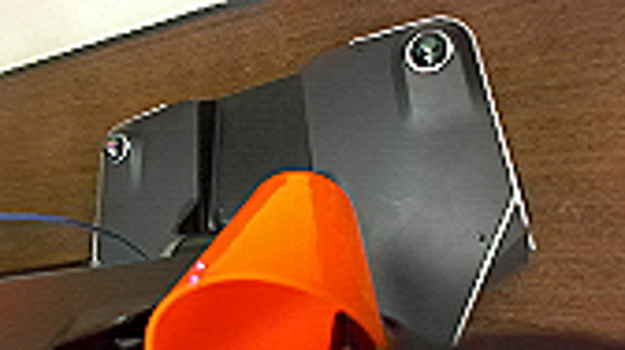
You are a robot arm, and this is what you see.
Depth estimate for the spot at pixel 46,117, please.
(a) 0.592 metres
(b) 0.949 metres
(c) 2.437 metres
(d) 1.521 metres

b

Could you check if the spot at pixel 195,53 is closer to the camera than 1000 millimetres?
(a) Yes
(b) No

a

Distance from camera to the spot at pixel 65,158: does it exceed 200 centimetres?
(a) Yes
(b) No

b

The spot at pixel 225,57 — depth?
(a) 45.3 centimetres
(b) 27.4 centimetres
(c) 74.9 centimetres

c

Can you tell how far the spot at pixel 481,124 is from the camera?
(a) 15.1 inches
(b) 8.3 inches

a

